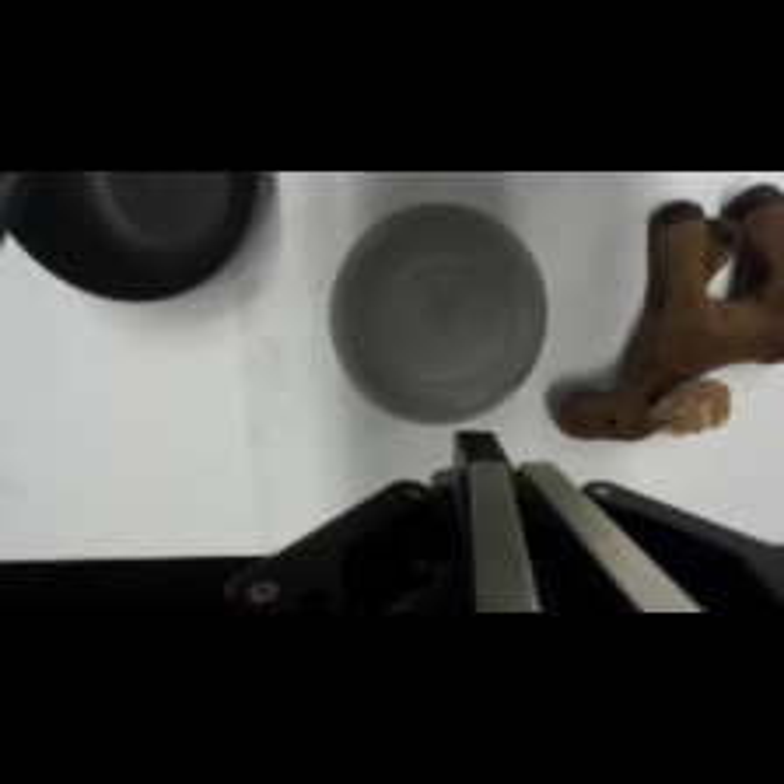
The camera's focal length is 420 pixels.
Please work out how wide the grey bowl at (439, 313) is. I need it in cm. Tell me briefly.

roughly 16.0 cm

